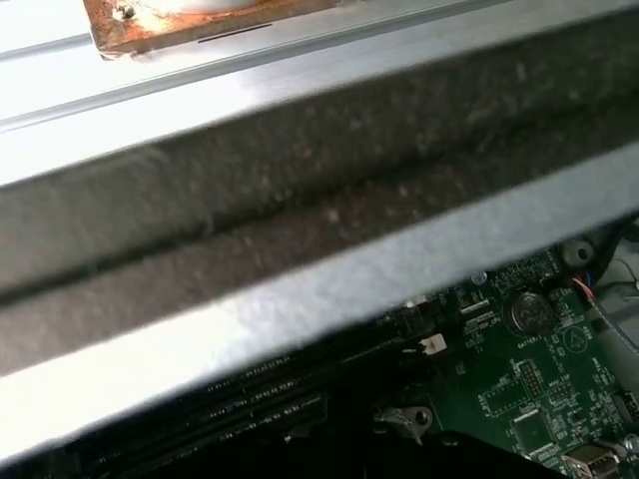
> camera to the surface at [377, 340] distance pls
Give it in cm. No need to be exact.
17 centimetres.
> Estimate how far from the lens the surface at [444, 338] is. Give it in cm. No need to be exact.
18 centimetres.
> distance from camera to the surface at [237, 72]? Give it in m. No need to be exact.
0.22 metres.
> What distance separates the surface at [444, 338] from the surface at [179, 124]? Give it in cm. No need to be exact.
17 centimetres.
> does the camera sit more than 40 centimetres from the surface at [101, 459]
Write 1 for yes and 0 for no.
0
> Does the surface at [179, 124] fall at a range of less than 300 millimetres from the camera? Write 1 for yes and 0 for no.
1
